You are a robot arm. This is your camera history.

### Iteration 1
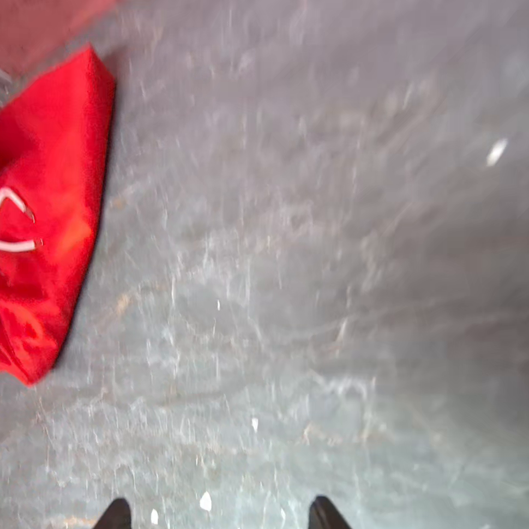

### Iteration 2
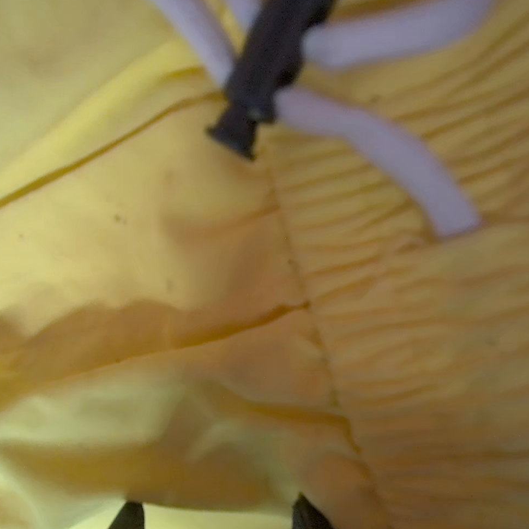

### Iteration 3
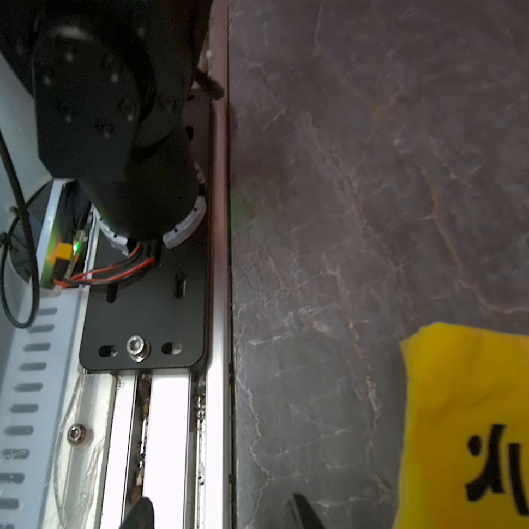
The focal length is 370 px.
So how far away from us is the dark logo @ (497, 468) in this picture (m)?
0.147 metres
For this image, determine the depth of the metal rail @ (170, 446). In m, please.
0.183 metres
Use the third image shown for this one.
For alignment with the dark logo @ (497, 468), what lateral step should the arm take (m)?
Right: 0.115 metres
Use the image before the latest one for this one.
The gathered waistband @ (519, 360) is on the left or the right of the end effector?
Right
